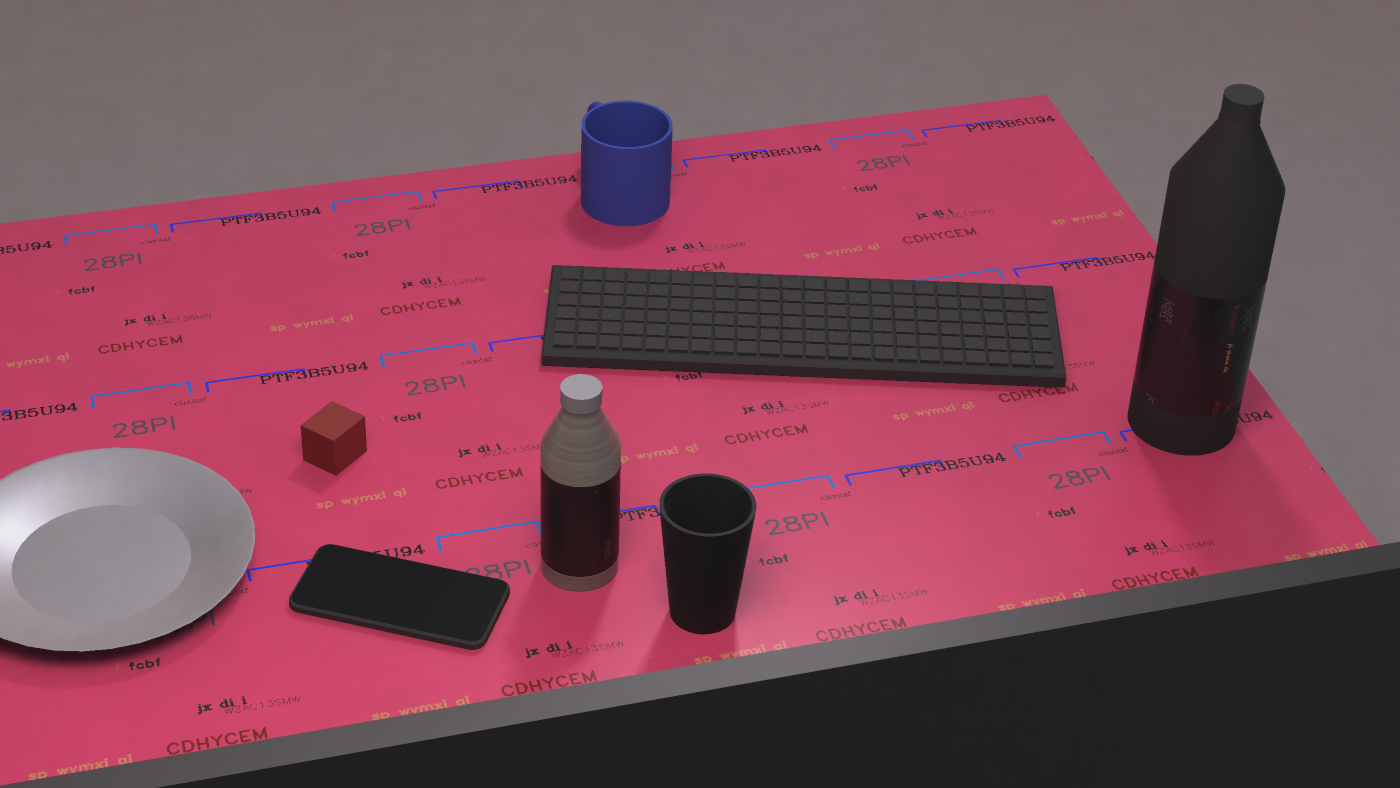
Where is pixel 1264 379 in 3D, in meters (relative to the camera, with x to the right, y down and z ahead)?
(0.810, -0.021, 3.699)

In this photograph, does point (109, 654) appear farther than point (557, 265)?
No

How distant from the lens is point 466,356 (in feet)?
7.026

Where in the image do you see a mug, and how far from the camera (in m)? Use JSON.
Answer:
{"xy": [625, 162], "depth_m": 2.260}

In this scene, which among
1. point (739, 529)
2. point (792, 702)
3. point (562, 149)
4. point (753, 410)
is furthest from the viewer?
point (562, 149)

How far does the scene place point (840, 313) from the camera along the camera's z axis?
218.0cm

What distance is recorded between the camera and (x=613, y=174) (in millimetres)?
2270

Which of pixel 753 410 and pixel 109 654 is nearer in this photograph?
pixel 109 654

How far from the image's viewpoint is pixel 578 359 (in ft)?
6.981

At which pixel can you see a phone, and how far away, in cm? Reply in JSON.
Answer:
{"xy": [400, 596], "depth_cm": 189.5}

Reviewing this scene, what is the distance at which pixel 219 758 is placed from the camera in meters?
1.282

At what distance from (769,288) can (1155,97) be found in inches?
88.65

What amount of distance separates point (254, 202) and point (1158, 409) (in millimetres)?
827

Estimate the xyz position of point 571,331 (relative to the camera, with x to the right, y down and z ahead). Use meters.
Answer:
(-0.107, -0.052, 2.146)

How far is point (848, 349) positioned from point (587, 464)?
1.224 feet

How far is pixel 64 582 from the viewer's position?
1900 millimetres

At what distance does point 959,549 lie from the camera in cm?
197.1

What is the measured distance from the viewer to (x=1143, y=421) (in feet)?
6.811

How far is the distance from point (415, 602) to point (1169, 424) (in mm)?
621
